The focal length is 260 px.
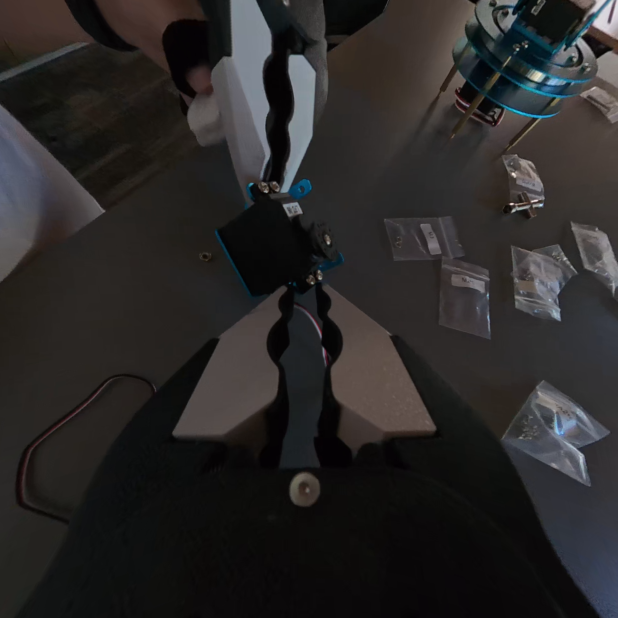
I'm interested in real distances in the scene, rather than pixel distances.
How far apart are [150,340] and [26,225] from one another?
0.288 feet

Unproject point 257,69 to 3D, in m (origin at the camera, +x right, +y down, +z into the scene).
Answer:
(-0.026, -0.119, 0.129)

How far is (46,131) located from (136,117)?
0.434 meters

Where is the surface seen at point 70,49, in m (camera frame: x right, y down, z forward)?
(-1.464, -1.596, 1.592)

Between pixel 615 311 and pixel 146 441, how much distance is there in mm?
354

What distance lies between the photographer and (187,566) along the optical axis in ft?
0.135

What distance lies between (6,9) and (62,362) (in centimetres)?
245.8

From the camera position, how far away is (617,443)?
18.3cm

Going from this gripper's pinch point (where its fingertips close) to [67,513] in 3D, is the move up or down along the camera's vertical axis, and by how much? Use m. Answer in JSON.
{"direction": "down", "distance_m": 0.106}

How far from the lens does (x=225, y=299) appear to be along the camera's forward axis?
0.168 m

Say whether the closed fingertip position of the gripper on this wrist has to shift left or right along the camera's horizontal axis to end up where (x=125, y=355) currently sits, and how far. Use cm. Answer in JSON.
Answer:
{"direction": "left", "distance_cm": 10.1}

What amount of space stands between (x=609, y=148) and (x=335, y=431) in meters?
0.519

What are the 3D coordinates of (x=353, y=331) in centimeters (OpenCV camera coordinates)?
(1.7, 0.8, 9.8)

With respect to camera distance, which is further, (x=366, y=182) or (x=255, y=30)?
(x=366, y=182)

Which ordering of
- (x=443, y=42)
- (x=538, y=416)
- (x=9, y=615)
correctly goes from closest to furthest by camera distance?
(x=9, y=615), (x=538, y=416), (x=443, y=42)

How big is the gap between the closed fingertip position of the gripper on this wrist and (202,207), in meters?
0.103

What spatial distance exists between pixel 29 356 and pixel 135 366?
0.169ft

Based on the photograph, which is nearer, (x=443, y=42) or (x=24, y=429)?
(x=24, y=429)

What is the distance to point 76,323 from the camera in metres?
0.146

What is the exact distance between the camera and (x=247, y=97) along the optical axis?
124 millimetres

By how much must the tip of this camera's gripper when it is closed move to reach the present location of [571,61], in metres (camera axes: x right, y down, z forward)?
(0.226, -0.199, 0.069)

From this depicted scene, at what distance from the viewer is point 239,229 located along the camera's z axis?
0.129 metres

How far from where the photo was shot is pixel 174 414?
0.068 metres

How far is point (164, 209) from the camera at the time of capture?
0.597 feet

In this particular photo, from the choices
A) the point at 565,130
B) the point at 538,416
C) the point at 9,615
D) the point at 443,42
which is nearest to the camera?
the point at 9,615

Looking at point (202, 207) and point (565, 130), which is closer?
point (202, 207)

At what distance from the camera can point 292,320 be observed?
171 mm
